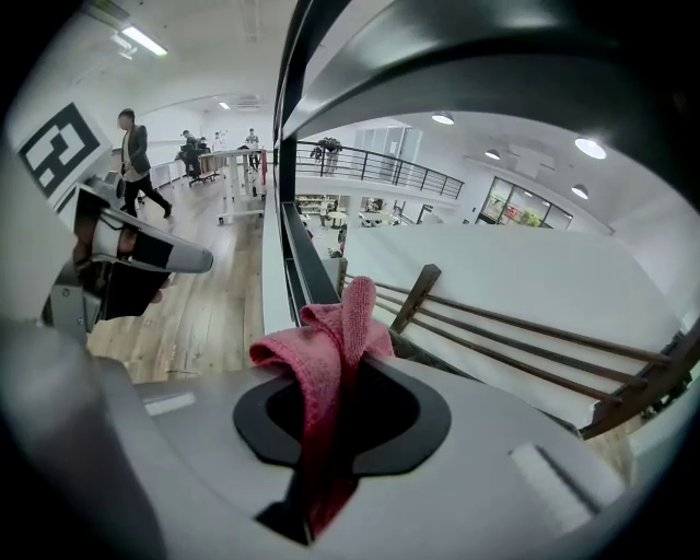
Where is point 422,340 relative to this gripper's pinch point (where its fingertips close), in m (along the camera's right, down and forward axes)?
(0.780, 0.671, 1.521)

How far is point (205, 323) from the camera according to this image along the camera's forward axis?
613 millimetres

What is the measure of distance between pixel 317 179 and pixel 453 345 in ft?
12.325

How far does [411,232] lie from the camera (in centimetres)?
164.0

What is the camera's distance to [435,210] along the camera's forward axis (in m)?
6.013

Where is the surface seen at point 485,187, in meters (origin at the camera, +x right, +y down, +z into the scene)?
(4.539, -2.948, 4.275)

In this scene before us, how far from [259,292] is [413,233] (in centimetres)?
148.7

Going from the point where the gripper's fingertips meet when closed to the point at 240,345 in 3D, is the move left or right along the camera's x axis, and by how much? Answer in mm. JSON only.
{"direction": "left", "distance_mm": 459}

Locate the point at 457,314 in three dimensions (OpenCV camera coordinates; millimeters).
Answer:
(909, 346, 1242)

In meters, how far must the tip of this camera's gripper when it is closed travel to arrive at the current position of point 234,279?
1.009

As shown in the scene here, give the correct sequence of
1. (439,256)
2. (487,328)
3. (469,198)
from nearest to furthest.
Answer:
1. (487,328)
2. (439,256)
3. (469,198)

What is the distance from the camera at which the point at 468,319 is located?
1150 mm

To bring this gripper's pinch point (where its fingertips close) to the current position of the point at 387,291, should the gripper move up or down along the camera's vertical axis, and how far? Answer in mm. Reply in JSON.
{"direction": "down", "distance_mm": 177}

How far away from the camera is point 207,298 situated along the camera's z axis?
0.721m

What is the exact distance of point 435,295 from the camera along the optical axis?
4.792 feet

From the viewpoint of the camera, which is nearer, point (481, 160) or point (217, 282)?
point (217, 282)

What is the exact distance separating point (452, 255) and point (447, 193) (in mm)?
5372

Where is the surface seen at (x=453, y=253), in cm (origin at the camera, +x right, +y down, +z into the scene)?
(85.6, -17.6, 124.6)

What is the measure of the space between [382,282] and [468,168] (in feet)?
19.250

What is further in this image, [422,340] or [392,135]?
[392,135]

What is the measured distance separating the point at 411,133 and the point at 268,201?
468.7 centimetres

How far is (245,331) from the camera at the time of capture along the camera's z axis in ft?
2.050

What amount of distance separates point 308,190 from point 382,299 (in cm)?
284.0

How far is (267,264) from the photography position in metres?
0.883

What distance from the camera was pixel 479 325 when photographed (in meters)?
1.061

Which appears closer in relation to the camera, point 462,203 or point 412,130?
point 412,130

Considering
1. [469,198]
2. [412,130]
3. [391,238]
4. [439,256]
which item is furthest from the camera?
[469,198]
